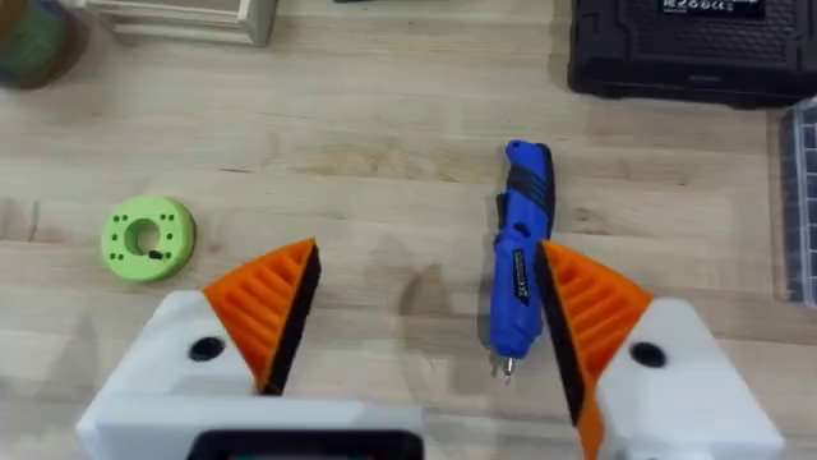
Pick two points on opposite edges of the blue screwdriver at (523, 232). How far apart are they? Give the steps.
True span ~ 20.1 cm
Edges: (516, 360), (529, 143)
Span in the image = sqrt((529 - 516)**2 + (360 - 143)**2) = 217 px
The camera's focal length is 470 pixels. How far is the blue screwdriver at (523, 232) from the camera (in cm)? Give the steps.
Distance = focal length * true span / span in the image = 470 * 20.1 / 217 = 43.5 cm
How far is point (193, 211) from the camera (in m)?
0.491
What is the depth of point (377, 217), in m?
0.478
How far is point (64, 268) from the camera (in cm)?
48.8
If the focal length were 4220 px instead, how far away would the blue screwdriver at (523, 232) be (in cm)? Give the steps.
Distance = focal length * true span / span in the image = 4220 * 20.1 / 217 = 390.9 cm
